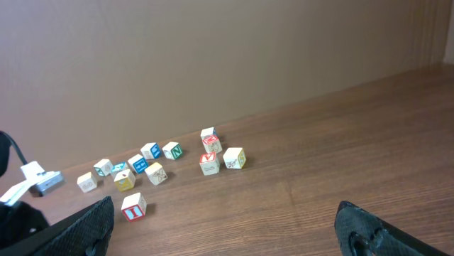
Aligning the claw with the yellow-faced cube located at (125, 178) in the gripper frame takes 208 mm to the left and 223 mm down.
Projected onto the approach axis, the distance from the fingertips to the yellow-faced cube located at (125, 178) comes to 315 mm.
